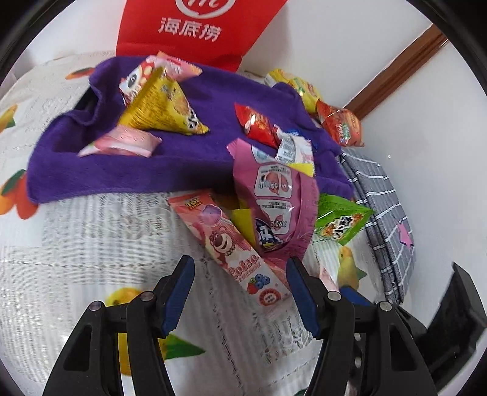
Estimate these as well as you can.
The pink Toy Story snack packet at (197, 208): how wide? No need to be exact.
26mm.
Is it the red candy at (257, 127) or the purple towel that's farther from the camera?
The red candy.
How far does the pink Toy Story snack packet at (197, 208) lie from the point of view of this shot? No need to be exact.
136mm.
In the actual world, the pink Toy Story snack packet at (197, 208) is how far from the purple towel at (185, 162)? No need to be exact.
34mm.
